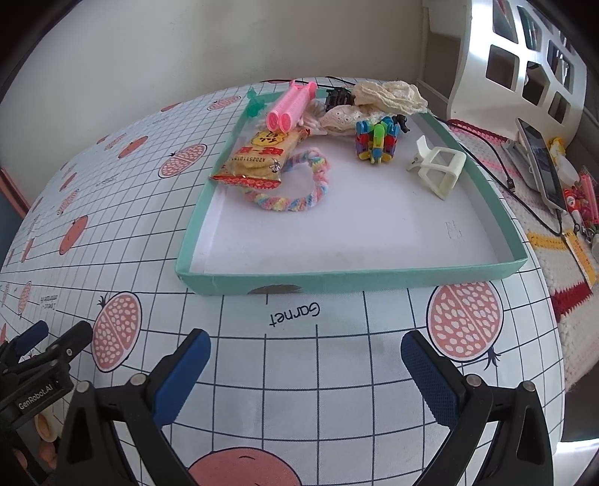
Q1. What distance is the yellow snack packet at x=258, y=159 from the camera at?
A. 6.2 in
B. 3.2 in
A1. A.

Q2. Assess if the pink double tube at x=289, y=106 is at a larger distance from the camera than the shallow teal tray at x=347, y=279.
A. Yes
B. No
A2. A.

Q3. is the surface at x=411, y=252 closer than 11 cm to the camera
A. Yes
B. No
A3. B.

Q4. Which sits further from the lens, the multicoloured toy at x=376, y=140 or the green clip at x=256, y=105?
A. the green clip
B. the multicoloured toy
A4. A.

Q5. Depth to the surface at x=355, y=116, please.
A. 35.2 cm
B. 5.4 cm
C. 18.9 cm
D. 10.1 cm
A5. C.

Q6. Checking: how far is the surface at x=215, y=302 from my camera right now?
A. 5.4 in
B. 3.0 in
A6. A.

